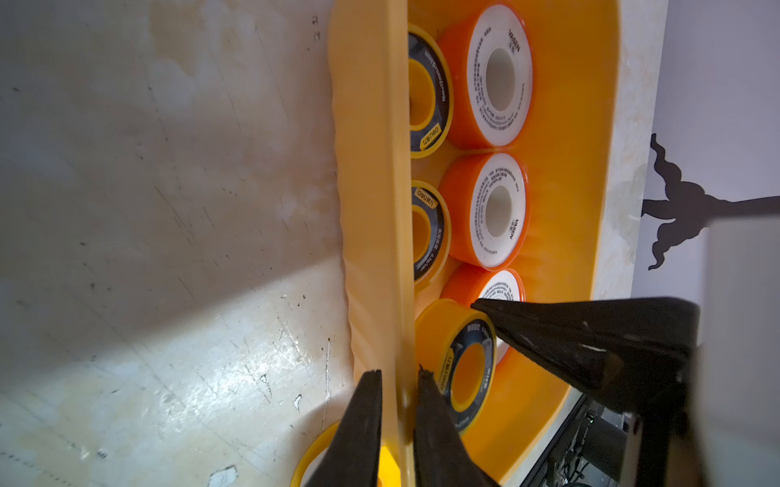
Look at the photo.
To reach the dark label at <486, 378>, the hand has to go right.
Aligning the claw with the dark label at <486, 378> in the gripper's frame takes 0.048 m right and 0.035 m down.
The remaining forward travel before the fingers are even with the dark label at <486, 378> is 0.030 m.
